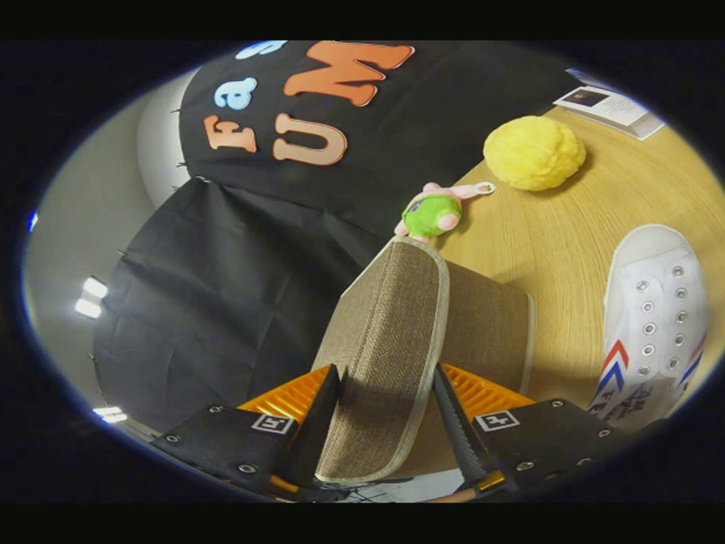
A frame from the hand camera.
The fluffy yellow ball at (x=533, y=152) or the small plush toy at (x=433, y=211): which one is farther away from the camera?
small plush toy
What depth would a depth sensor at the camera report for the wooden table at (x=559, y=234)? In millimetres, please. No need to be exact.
207
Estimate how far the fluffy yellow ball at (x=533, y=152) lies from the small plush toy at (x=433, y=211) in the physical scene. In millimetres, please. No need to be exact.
263
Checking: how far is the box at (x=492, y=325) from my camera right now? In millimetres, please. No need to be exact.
181
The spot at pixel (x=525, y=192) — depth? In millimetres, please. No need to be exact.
301
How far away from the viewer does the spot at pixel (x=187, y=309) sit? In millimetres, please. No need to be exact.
803
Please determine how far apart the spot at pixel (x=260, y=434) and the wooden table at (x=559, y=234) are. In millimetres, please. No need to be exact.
314
